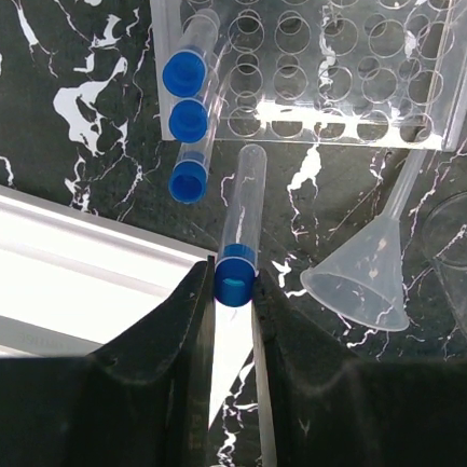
Prompt: To make the centring error on the funnel worse, should the camera be rotated left or right?
Response: Left

Prompt: Suppose the blue cap at (x=183, y=70) and the funnel swapped positions. From the camera's view, which side of the blue cap at (x=183, y=70) would the funnel sit on, left or right?
Response: Left

Prompt: If a depth image from this camera shows near things brighter, would the blue cap at (x=183, y=70) appear darker than the funnel?
Response: No

Prompt: Of the statements the blue cap at (x=183, y=70) is nearer or the funnel is nearer, regarding closeness to the lens, which one holds?
Response: The blue cap is nearer

Prompt: Would a line sliding down from the top of the photo reach the funnel before the blue cap at (x=183, y=70)?
Response: No

